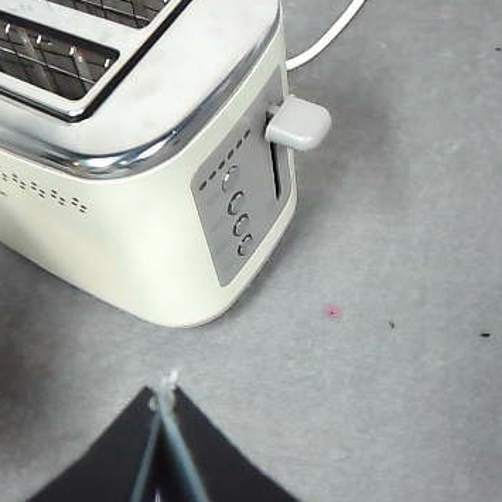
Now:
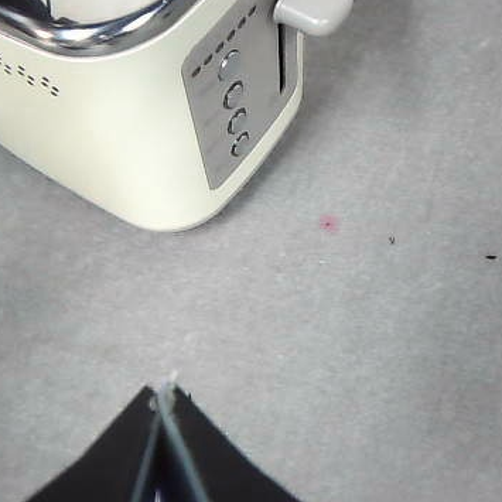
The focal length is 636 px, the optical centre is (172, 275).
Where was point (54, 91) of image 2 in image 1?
[82, 209]
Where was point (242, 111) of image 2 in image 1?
[245, 216]
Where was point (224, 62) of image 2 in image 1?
[226, 177]
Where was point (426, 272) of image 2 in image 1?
[427, 352]
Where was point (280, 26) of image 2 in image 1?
[272, 144]
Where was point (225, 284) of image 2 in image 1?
[241, 374]
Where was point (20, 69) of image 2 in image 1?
[53, 193]
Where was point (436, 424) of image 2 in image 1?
[453, 497]
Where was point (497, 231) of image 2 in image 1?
[487, 310]
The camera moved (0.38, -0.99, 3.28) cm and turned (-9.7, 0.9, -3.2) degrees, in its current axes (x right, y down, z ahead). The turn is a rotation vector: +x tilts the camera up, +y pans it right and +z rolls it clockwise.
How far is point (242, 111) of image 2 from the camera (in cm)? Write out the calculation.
Match in image 1: (245, 216)
Lens distortion: small
Corrected for the turn = (245, 216) rotated by (9.7, -0.9, 3.2) degrees = (243, 109)
Shift in y = 109 - 111 = -2 px, too small to triangulate
Depth ≈ 32.3 cm
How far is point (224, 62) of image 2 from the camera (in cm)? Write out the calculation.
Match in image 1: (226, 177)
Lens distortion: small
Corrected for the turn = (226, 177) rotated by (9.7, -0.9, 3.2) degrees = (227, 66)
Shift in y = 66 - 62 = 4 px, too small to triangulate
Depth ≈ 28.3 cm
